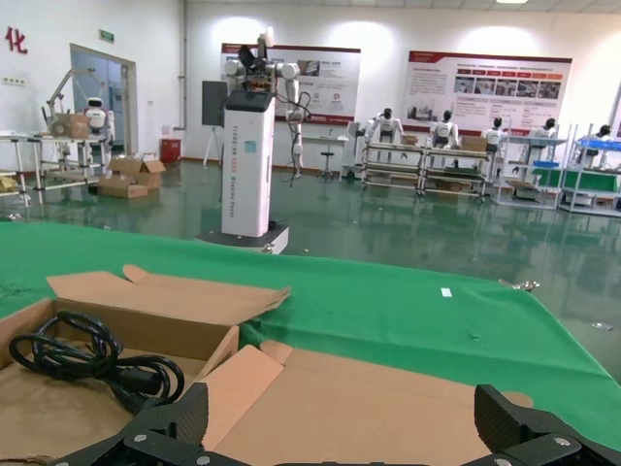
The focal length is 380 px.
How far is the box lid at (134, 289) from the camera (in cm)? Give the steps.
Actual span ~ 32.7 cm
Endpoints: (50, 277), (270, 309)
Span in pixels = sqrt((270 - 50)**2 + (309 - 277)**2) = 222 px
Distance from the camera = focal length * actual span / span in pixels = 380 * 32.7 / 222 = 56.0 cm
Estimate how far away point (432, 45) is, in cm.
605.9
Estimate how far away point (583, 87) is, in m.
5.837
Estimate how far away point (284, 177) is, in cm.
623.8
